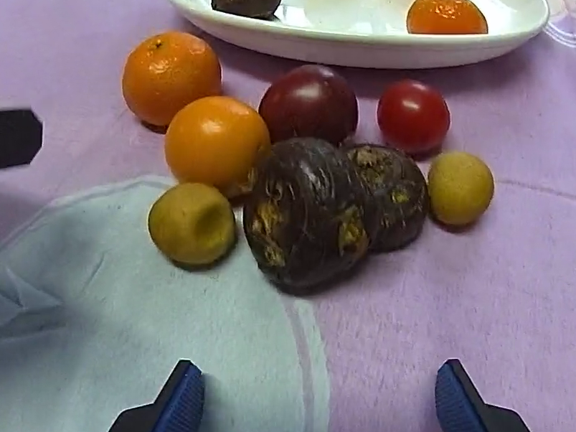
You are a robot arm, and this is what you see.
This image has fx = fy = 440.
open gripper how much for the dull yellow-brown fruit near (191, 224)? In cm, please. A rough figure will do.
3 cm, roughly.

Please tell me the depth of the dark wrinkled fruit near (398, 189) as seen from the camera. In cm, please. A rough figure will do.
I'd estimate 14 cm.

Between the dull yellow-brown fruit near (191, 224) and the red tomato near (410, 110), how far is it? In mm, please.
I'd say 96 mm.

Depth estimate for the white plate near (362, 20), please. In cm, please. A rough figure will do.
Estimated at 24 cm.

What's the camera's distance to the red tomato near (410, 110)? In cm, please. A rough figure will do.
It's about 17 cm away.

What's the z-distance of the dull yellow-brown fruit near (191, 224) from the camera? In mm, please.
The camera is 132 mm from the dull yellow-brown fruit near (191, 224).

